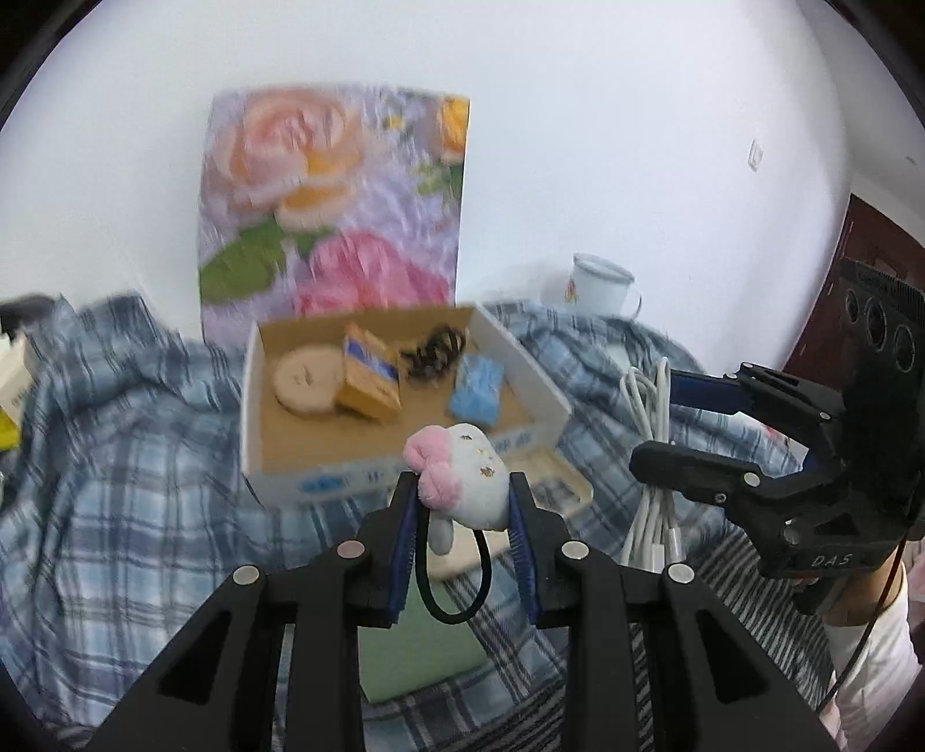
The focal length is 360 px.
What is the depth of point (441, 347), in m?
0.345
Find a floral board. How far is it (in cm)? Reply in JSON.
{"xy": [330, 209], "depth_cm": 31.9}
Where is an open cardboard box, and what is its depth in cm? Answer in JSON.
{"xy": [258, 371], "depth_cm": 27.2}
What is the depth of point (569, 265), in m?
0.605
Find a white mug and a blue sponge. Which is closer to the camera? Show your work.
White mug: pixel (599, 287), depth: about 48.9 cm
Blue sponge: pixel (477, 388), depth: about 28.4 cm
Comparison: 28.4 < 48.9
Closer to the camera: blue sponge
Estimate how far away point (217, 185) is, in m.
0.256
